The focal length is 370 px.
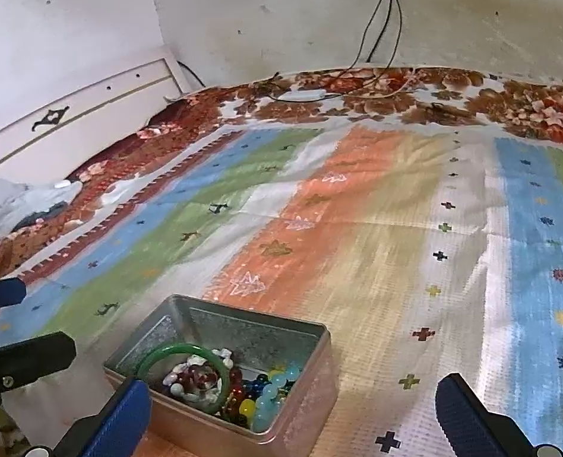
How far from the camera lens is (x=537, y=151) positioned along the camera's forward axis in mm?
596

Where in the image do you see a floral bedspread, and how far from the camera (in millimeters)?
(538, 108), 747 millimeters

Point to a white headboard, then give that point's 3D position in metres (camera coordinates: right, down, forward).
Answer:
(63,120), at (-0.690, -0.370, 0.985)

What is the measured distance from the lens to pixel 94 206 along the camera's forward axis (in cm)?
71.9

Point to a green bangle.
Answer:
(167, 353)

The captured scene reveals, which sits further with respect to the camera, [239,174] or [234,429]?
[239,174]

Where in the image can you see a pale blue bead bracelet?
(274, 396)

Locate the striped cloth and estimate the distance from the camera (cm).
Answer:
(479,280), 32.6 cm

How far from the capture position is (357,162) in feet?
2.097

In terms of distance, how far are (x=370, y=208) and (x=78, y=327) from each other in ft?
1.322

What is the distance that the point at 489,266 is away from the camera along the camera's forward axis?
0.340m

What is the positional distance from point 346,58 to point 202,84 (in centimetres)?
61.4

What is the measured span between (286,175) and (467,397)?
22.55 inches

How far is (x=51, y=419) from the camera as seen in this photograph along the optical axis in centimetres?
24.9

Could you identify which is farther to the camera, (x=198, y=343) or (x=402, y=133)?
(x=402, y=133)

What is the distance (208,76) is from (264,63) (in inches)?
10.48

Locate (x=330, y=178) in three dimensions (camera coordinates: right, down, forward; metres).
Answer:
(0.080, -0.084, 0.596)

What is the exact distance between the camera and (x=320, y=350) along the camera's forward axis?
211mm

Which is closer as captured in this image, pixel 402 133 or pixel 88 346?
pixel 88 346

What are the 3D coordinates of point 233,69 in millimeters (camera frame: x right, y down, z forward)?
(-190, -621, 1318)

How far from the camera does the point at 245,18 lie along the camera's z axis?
117.3cm

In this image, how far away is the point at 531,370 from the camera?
22.6 centimetres
